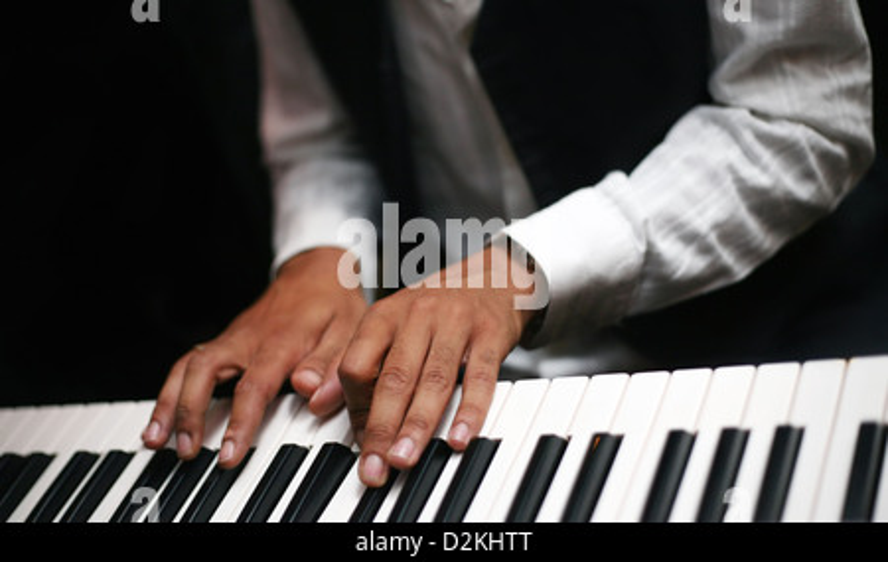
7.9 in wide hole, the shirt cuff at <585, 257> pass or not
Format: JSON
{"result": true}

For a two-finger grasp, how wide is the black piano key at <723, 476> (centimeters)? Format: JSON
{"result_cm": 1.3}

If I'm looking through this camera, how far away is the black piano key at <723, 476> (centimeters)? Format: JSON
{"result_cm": 59.0}

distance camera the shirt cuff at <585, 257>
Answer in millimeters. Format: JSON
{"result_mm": 761}

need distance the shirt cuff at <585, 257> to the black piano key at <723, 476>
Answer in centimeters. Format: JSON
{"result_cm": 20.7}

